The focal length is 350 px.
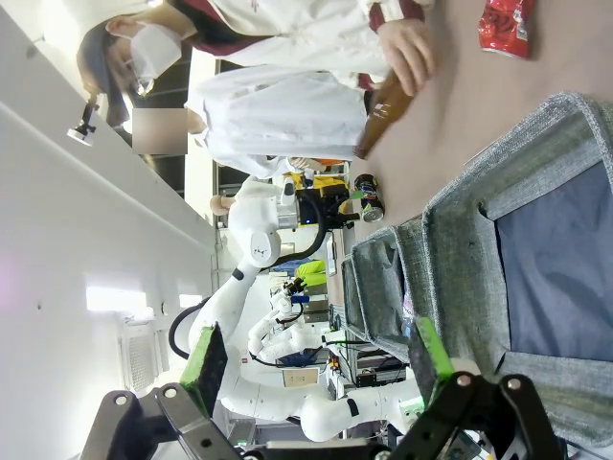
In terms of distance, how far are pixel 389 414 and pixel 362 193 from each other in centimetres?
65.8

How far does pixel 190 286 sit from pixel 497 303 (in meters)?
4.37

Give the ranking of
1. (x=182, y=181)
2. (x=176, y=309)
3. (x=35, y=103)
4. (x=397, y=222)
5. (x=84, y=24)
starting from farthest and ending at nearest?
(x=182, y=181) > (x=176, y=309) > (x=84, y=24) > (x=35, y=103) > (x=397, y=222)

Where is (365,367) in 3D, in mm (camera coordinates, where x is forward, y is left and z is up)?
(2318, -413, -924)

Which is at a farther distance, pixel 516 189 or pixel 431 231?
pixel 431 231

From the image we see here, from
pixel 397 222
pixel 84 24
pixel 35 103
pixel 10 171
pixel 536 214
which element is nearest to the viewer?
pixel 536 214

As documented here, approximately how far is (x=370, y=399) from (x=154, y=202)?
10.805ft

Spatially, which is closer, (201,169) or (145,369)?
(145,369)

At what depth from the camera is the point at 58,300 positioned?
1.82m

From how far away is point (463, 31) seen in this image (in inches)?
15.13

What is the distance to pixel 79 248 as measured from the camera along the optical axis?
2.13 m

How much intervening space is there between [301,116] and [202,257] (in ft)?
13.79

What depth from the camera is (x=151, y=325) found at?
121.22 inches

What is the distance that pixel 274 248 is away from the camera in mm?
844

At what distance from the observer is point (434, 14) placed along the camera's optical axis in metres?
0.45

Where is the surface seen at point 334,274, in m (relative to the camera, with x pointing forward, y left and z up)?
(2.589, -0.208, -0.283)

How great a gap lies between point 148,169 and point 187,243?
129.7cm

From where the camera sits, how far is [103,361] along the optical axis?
2183 mm

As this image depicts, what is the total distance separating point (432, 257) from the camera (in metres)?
0.40

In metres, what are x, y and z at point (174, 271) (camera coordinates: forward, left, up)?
(3.891, 1.559, -0.413)

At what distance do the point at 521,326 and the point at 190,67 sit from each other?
216.84 inches

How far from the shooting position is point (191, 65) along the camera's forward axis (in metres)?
4.68
